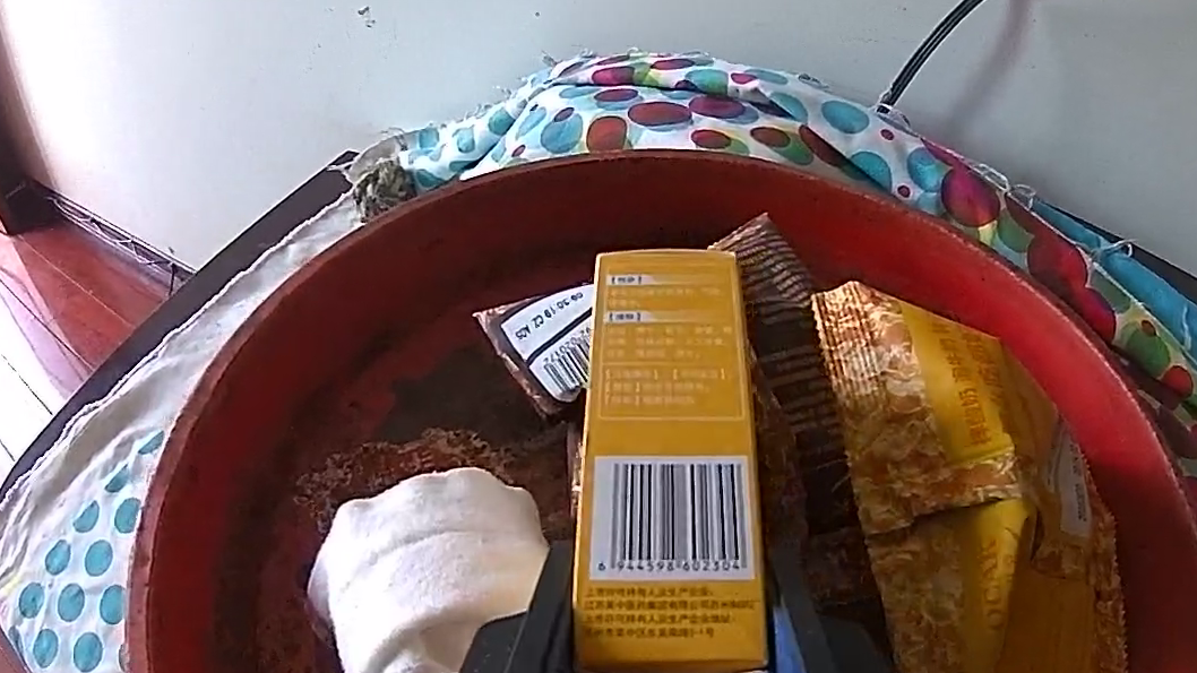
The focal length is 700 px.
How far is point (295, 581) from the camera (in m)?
0.179
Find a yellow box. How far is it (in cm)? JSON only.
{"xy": [670, 613], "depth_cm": 10.5}
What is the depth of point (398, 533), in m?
0.148
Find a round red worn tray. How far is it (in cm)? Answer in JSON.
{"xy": [369, 343], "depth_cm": 23.6}
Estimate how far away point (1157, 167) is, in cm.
32.2
